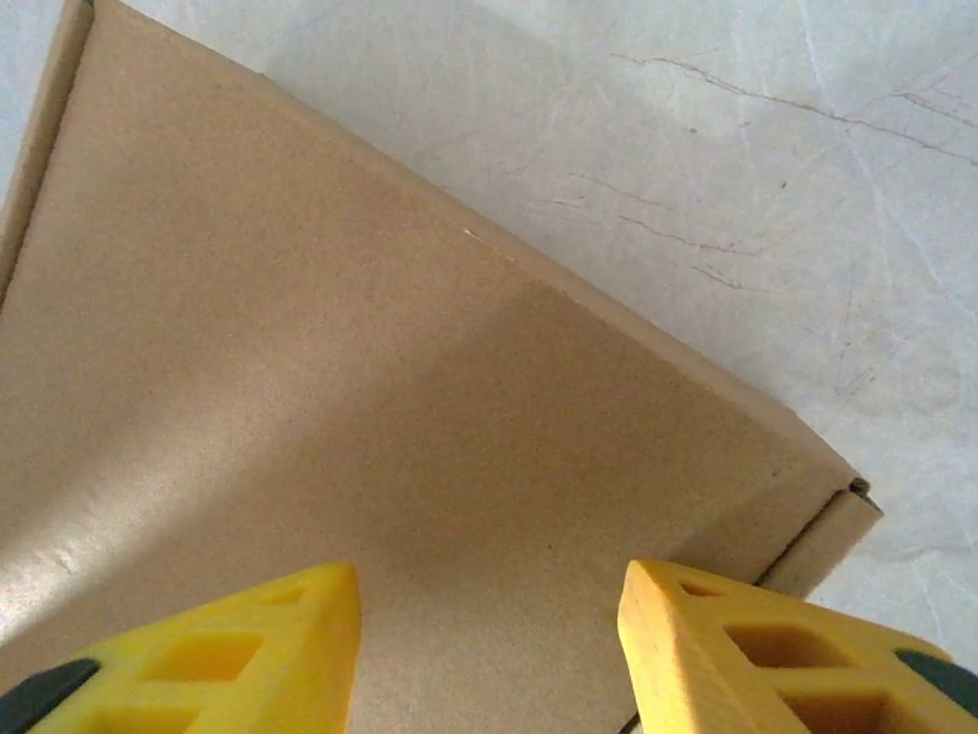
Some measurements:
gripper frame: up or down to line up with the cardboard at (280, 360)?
up
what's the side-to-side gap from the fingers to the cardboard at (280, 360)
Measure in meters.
left by 0.039 meters
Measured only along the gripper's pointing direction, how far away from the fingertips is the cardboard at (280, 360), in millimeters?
approx. 33 millimeters
